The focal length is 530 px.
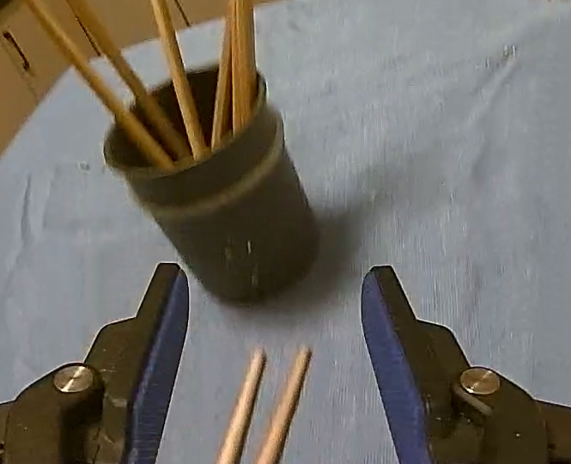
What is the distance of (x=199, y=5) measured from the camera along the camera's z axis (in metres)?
1.468

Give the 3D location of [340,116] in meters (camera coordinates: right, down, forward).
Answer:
(0.038, -0.080, 0.360)

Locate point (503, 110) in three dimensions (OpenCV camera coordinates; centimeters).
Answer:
(13.8, -7.2, 30.5)

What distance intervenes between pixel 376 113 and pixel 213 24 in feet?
0.967

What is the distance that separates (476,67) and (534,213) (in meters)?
0.142

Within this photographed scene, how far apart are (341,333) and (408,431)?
165 millimetres

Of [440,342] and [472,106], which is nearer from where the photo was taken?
[440,342]

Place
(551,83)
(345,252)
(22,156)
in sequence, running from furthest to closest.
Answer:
(22,156) → (551,83) → (345,252)

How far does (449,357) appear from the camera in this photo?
0.091m

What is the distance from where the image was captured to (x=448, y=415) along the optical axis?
0.079 metres

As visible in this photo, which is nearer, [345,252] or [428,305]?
[428,305]

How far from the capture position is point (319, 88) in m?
0.394

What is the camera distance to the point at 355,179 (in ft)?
1.027

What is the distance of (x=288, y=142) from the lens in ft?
1.186

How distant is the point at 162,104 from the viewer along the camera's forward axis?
259 mm

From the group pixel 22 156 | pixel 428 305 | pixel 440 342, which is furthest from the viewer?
pixel 22 156

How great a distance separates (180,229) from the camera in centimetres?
23.7

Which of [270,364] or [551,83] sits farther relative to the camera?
[551,83]

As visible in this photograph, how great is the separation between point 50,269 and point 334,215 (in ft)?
0.684

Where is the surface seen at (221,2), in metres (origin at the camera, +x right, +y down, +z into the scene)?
(-0.189, -0.677, 1.451)

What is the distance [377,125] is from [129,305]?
195mm

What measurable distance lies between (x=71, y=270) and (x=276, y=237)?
0.572ft

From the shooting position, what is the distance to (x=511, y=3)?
38.2 centimetres
